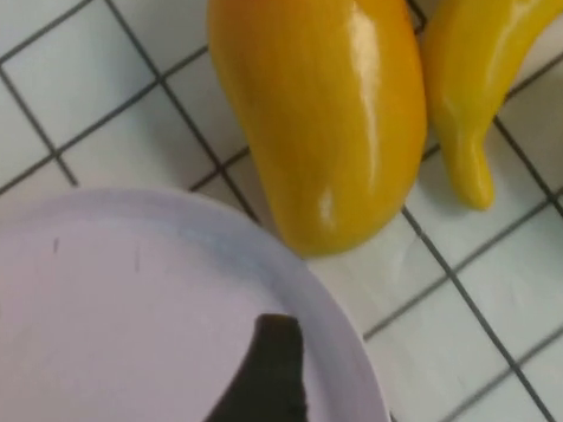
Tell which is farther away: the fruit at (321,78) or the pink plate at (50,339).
the pink plate
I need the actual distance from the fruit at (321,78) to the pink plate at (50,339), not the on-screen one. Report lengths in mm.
135 mm
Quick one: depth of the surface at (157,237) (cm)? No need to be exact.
26 cm
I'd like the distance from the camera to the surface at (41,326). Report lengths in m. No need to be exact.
0.26 m
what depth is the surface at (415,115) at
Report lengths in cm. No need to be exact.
24 cm
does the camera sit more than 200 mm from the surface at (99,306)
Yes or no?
yes
